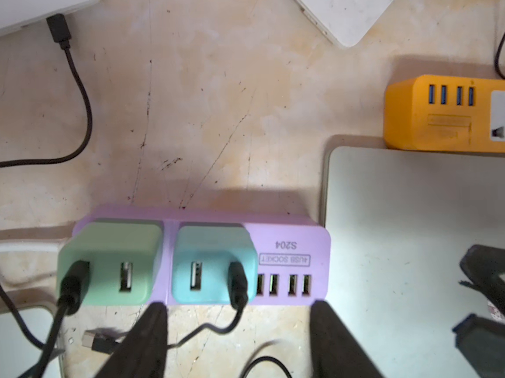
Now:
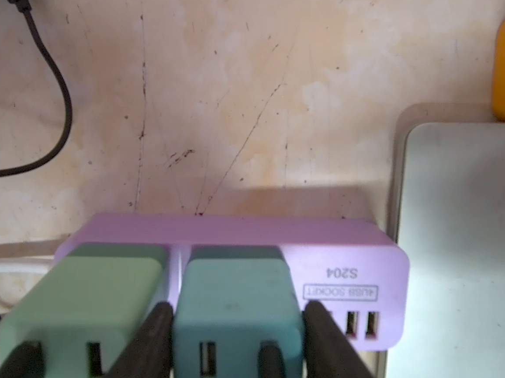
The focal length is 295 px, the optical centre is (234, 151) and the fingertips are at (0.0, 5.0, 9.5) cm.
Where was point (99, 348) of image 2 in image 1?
[128, 269]
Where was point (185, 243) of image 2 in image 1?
[175, 221]
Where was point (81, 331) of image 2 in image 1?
[118, 255]
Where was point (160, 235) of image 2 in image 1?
[156, 215]
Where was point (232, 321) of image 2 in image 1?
[213, 249]
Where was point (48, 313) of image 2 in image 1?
[94, 244]
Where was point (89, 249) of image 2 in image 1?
[104, 220]
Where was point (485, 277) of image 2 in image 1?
[383, 255]
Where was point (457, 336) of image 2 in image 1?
[366, 301]
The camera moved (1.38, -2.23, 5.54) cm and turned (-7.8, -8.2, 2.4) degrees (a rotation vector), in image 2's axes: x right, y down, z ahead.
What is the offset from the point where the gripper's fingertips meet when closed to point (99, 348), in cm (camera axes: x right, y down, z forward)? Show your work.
Same point in image 1: (128, 269)
Lens distortion: small
Corrected for the turn = (128, 269) rotated by (7.8, 8.2, -2.4) degrees = (181, 224)
Shift in y = 224 − 348 = -124 px
Pixels from centre = 224 − 151 = 73 px
Depth = (focal length × move down − pixels from centre × move ahead) ÷ shift = (295 × (-2.23) − 73 × 5.54) ÷ (-124) = (-657.85 − 404.42) ÷ (-124) = -1062.27 ÷ (-124) = 8.6 cm
Right of the camera ≈ -3.9 cm
Down from the camera ≈ 5.4 cm
From the fingertips = (right, down, depth) − fingertips = (-3.9, 5.4, 8.6) − (0.0, 5.0, 9.5) = (-3.9, 0.4, -0.9) cm
Would closing now pinch that exact spot? maybe
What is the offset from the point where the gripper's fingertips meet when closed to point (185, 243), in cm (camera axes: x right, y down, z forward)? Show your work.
Same point in image 1: (175, 221)
Lens distortion: small
Corrected for the turn = (175, 221) rotated by (7.8, 8.2, -2.4) degrees = (221, 180)
Shift in y = 180 − 243 = -63 px
Pixels from centre = 180 − 151 = 29 px
Depth = (focal length × move down − pixels from centre × move ahead) ÷ shift = (295 × (-2.23) − 29 × 5.54) ÷ (-63) = (-657.85 − 160.66) ÷ (-63) = -818.51 ÷ (-63) = 13.0 cm
Right of the camera ≈ -2.2 cm
Down from the camera ≈ 3.8 cm
From the fingertips = (right, down, depth) − fingertips = (-2.2, 3.8, 13.0) − (0.0, 5.0, 9.5) = (-2.2, -1.2, 3.5) cm
Would closing now pinch that exact spot? no
